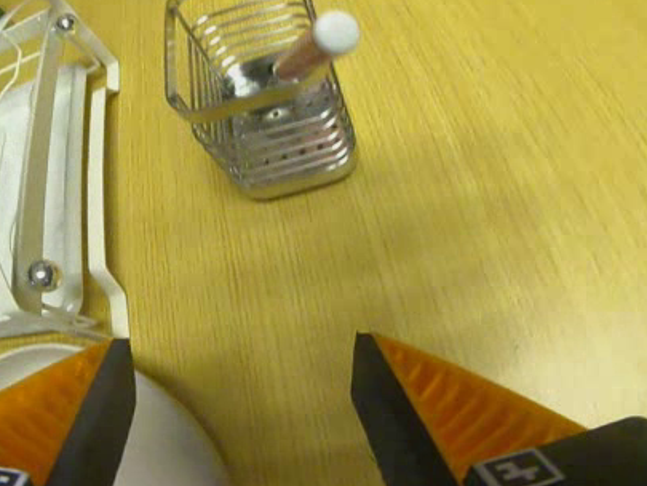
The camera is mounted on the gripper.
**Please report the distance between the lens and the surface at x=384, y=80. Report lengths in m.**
Estimated at 0.292 meters.

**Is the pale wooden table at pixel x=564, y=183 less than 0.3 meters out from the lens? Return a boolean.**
true

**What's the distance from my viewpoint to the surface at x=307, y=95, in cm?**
19.7 centimeters, roughly.

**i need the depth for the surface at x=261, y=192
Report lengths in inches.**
Estimated at 10.4 inches.

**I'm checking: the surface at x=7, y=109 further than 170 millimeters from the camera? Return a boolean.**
true

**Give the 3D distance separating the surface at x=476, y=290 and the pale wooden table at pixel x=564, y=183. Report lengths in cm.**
That's roughly 7.5 centimeters.

